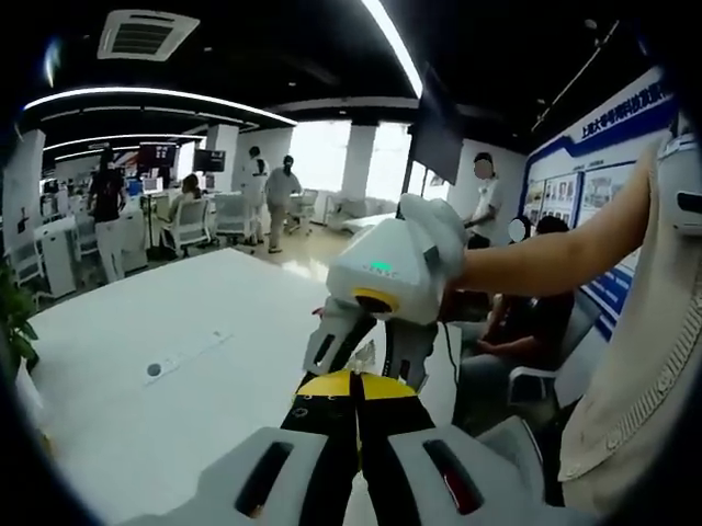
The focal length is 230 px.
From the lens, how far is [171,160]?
2281 mm

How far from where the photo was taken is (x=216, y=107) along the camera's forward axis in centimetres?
382.1

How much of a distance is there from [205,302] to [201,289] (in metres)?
0.101

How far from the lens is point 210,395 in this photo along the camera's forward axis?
1.131 ft

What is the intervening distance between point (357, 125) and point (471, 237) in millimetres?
3934

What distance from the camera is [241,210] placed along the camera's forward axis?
3064mm

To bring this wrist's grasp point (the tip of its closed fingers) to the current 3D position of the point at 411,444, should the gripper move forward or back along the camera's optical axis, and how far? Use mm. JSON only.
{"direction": "back", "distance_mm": 77}

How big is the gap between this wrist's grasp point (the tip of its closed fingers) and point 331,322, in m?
0.055

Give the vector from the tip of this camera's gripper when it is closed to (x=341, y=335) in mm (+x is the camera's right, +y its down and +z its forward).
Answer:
(-8, 6, 50)

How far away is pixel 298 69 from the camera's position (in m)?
2.629

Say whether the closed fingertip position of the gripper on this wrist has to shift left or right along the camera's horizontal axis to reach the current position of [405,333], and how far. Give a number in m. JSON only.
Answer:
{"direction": "right", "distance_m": 0.039}

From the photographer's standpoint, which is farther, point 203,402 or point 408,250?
point 203,402

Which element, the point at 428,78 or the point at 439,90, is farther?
the point at 439,90

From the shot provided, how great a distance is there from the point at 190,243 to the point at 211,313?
2.182 metres

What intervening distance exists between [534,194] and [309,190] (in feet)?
14.152

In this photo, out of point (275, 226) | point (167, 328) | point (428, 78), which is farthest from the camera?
point (275, 226)

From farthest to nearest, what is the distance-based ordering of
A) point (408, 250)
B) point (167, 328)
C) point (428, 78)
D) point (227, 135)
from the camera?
point (227, 135)
point (428, 78)
point (167, 328)
point (408, 250)

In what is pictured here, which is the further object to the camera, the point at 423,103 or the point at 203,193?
the point at 203,193

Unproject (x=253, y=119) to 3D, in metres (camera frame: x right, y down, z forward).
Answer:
(-2.763, -3.886, 4.988)

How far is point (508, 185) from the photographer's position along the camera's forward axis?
365.6cm

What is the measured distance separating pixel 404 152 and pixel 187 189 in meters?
4.082

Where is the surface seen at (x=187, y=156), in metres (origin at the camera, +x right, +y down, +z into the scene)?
(-5.095, -3.232, 5.080)

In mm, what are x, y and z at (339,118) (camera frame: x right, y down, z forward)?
(-381, -3381, 4686)

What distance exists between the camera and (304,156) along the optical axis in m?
5.177

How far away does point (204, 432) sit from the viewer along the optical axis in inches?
10.30

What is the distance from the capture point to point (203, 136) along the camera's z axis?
5.076m

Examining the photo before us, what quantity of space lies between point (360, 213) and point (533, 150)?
3808mm
